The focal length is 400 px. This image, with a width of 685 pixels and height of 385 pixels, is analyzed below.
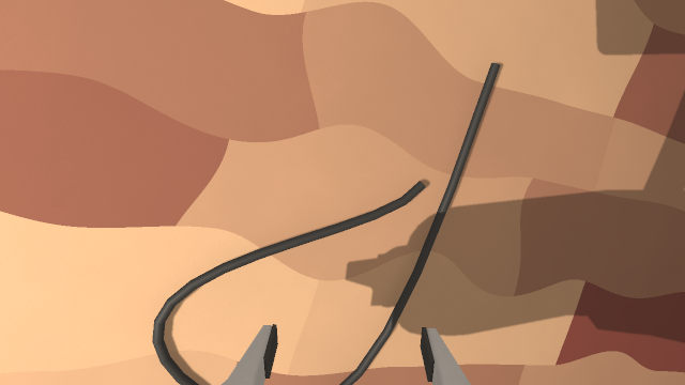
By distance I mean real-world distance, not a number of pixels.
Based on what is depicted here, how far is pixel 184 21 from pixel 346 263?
0.373 ft

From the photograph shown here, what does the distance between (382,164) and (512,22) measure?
8.6cm

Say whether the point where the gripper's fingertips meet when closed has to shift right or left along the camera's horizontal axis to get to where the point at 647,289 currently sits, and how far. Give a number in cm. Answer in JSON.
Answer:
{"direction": "right", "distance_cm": 18.5}

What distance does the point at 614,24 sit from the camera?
198 millimetres

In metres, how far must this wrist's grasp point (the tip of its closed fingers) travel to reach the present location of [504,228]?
0.109

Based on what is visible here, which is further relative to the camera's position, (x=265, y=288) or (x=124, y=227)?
(x=265, y=288)

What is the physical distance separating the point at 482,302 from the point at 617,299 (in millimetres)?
98

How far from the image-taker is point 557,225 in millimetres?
213

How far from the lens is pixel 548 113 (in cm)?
19.7

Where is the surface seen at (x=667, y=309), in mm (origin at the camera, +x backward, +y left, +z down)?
(-258, -208, 75)

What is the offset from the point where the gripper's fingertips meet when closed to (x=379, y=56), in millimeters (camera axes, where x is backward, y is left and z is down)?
(-31, -13, -103)

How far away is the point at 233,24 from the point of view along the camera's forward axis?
0.474 feet

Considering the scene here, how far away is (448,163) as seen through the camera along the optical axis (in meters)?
0.185

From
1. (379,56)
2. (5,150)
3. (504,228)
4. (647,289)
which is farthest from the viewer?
(647,289)

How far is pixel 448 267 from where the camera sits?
0.197 m

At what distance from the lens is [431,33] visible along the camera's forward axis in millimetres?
169

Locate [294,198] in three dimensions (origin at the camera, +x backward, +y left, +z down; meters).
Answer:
(-0.165, 0.020, 0.002)

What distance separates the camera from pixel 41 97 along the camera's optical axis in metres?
0.131

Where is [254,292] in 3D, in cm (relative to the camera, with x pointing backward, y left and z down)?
(-16.8, 3.7, 4.2)

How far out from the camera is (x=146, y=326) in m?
0.157

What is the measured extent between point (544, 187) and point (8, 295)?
23.2cm

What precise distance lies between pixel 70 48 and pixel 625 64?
24.5cm

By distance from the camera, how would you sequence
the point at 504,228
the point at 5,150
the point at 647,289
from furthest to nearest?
the point at 647,289 > the point at 504,228 > the point at 5,150

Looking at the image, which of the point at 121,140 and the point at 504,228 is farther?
the point at 504,228

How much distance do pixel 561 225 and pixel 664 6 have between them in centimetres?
12.2
